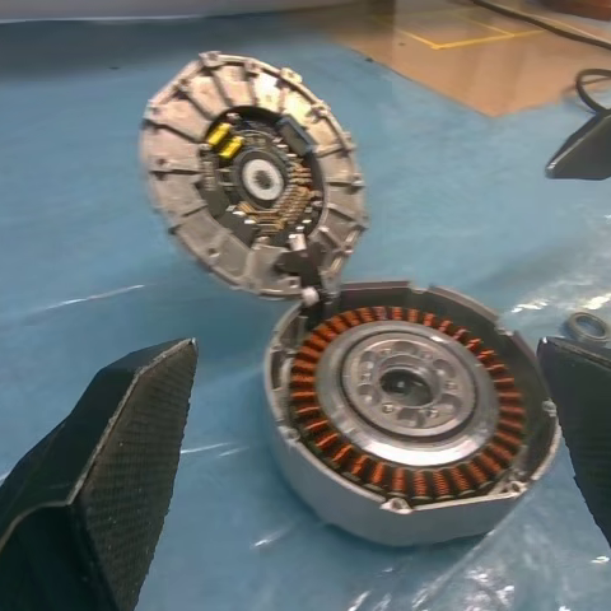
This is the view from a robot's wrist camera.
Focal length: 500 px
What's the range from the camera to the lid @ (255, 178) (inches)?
7.1 inches.
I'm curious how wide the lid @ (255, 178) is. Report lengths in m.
0.088 meters.
